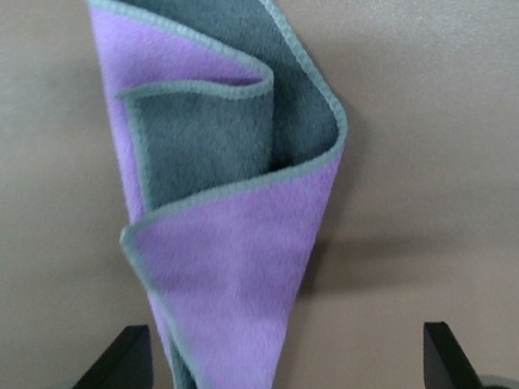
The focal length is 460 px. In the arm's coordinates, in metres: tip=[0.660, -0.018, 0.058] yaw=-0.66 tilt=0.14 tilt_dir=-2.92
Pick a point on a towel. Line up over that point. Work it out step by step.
Towel: at (229, 125)
Where the gripper would land: (305, 262)
Gap right in the image ≈ -0.034 m
Gap up in the image ≈ 0.063 m
Image right, in the arm's axes = (cos(yaw), sin(yaw)) = (cos(-0.66), sin(-0.66)) = (0.790, -0.613)
Image up, in the arm's axes = (-sin(yaw), cos(yaw)) = (0.613, 0.790)
Move = gap right * image right + gap up * image up = -0.034 * (0.790, -0.613) + 0.063 * (0.613, 0.790) = (0.012, 0.071) m
Target = tip + move = (0.660, -0.018) + (0.012, 0.071) = (0.672, 0.053) m
Length of the move = sqrt(0.012^2 + 0.071^2) = 0.072 m
Lined up before moving (within 0.02 m)? 0.072 >= 0.02, so no
